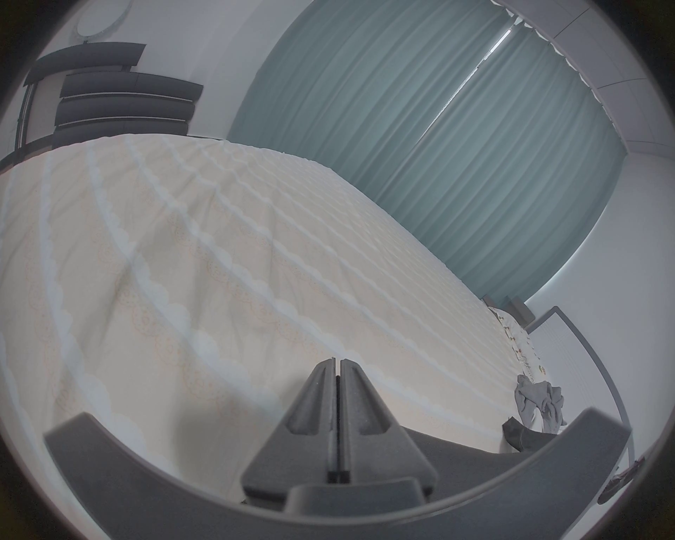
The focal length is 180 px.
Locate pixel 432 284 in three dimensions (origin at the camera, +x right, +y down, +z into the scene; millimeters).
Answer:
(311, 43, 545)

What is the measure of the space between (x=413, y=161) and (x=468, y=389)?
4.496 feet

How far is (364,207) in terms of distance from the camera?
2.419ft

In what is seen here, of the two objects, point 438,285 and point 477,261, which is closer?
point 438,285

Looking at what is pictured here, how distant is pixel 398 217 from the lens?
132.4 cm

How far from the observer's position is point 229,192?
9.65 inches

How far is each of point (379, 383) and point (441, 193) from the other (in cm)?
140.5

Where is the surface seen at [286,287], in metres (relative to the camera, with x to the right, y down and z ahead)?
(-0.052, 0.017, 0.189)

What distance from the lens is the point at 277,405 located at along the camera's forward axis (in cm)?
10.4

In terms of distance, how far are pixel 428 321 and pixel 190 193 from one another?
0.447 m

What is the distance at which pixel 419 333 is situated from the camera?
27.9 cm

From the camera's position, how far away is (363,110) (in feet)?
3.520

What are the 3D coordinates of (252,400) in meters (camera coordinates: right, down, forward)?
(-0.055, 0.085, 0.098)

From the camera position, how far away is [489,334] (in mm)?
610

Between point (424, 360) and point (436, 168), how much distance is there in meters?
1.354

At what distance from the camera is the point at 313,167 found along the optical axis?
77.3 cm

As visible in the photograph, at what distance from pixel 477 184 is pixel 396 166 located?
613 mm

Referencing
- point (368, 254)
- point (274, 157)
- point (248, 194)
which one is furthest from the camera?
point (274, 157)

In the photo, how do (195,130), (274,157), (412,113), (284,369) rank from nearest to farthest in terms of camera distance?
(284,369), (274,157), (412,113), (195,130)

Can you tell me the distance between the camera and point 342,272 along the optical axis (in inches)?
10.75

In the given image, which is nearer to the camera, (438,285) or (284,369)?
(284,369)

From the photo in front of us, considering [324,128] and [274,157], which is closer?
[274,157]

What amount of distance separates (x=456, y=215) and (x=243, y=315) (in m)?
1.499
